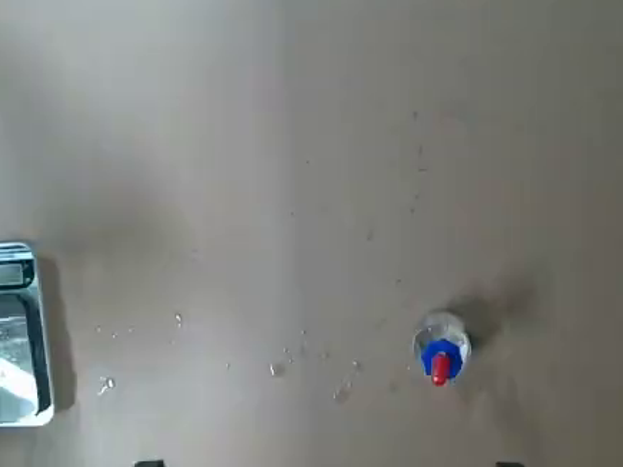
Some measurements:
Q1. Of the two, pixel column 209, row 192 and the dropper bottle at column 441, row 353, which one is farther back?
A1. pixel column 209, row 192

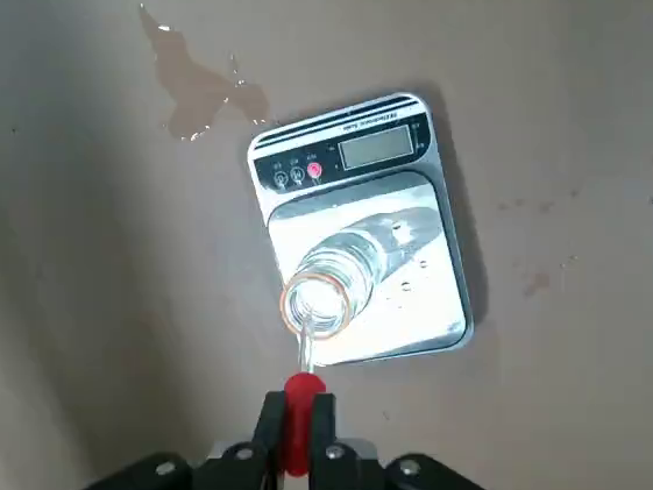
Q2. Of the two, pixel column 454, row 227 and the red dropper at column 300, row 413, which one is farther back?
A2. pixel column 454, row 227

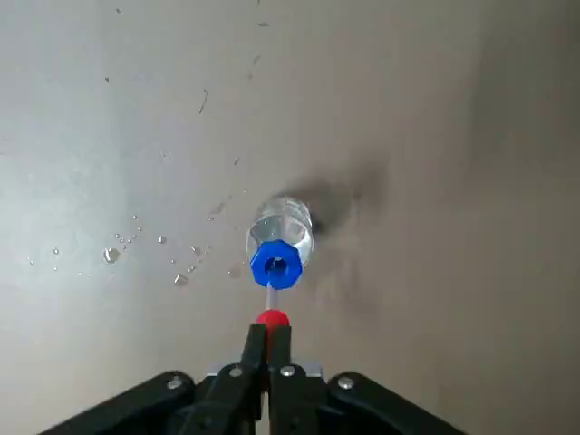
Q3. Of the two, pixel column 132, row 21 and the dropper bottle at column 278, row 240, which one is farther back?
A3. pixel column 132, row 21

